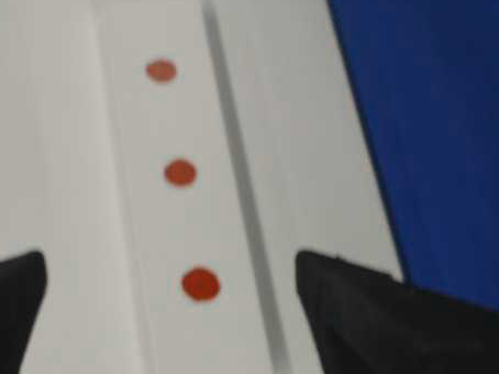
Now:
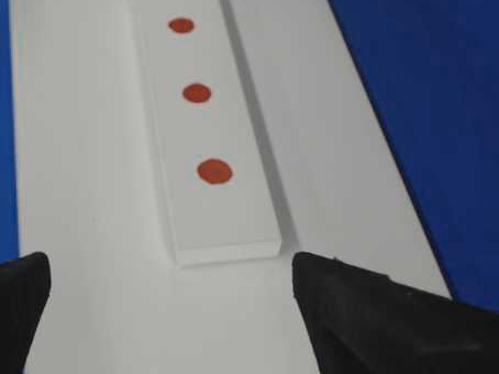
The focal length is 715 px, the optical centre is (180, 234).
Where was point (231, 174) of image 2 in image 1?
[219, 287]
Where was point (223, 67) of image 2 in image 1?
[210, 135]
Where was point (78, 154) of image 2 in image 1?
[43, 235]
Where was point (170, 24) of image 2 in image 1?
[148, 69]
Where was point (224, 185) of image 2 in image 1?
[211, 302]
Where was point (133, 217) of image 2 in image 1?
[108, 323]
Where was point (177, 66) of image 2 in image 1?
[157, 130]
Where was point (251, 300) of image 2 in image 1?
out of view
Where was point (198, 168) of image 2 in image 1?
[182, 280]
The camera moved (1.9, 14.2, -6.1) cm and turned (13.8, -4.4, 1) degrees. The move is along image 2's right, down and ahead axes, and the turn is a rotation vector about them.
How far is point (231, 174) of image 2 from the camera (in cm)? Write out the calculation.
Same point in image 1: (219, 287)
Lens distortion: small
Corrected for the turn = (219, 287) rotated by (-13.8, 4.4, -1) degrees = (281, 467)
Disparity in y = 467 - 174 = 293 px
Pixels from centre = 467 - 234 = 233 px
Depth = (focal length * move down - pixels from centre * move ahead) / disparity = (715 * 14.2 - 233 * (-6.1)) / 293 = (10153 - (-1421.3)) / 293 = 11574.3 / 293 = 39.5 cm
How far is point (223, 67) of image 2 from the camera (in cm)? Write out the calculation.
Same point in image 1: (210, 135)
Lens distortion: small
Corrected for the turn = (210, 135) rotated by (-13.8, 4.4, -1) degrees = (265, 307)
Disparity in y = 307 - 67 = 240 px
Pixels from centre = 307 - 234 = 73 px
Depth = (focal length * move down - pixels from centre * move ahead) / disparity = (715 * 14.2 - 73 * (-6.1)) / 240 = (10153 - (-445.3)) / 240 = 10598.3 / 240 = 44.2 cm
